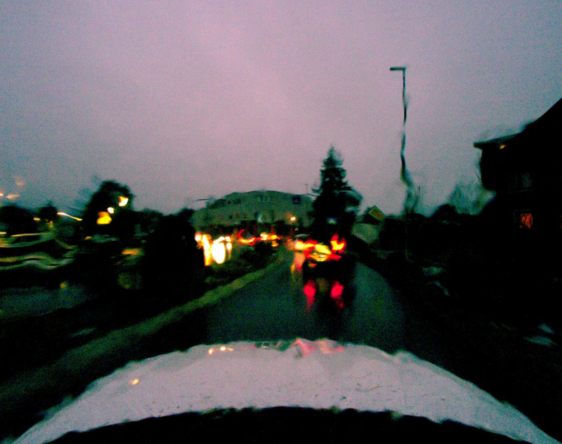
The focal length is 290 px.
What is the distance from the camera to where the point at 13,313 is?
3661 millimetres

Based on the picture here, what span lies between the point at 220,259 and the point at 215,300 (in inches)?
192

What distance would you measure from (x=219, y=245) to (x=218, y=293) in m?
42.2

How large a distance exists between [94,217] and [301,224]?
50.8 metres

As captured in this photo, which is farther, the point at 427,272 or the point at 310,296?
the point at 310,296

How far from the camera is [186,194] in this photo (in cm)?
3433

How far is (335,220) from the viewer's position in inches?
1199

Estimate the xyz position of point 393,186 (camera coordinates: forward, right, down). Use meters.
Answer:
(16.37, 6.26, -1.94)

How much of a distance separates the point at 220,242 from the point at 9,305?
45051 millimetres

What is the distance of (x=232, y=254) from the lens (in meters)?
11.8

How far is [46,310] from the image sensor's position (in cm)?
360

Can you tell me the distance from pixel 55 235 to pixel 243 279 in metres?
34.4

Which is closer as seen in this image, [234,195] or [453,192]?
[453,192]

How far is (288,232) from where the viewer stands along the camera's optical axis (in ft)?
218

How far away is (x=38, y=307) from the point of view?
357cm

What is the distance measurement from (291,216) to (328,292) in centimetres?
5515

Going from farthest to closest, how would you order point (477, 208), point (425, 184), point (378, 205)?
point (378, 205) → point (425, 184) → point (477, 208)

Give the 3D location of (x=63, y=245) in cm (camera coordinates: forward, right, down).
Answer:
(1260, -973, 105)

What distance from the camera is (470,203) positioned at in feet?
41.3

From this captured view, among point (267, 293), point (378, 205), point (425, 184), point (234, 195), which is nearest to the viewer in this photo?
point (425, 184)

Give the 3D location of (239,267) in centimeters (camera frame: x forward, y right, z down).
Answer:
(993, -145, 156)

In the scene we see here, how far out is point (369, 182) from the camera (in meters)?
16.4

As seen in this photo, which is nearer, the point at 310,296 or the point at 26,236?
the point at 310,296
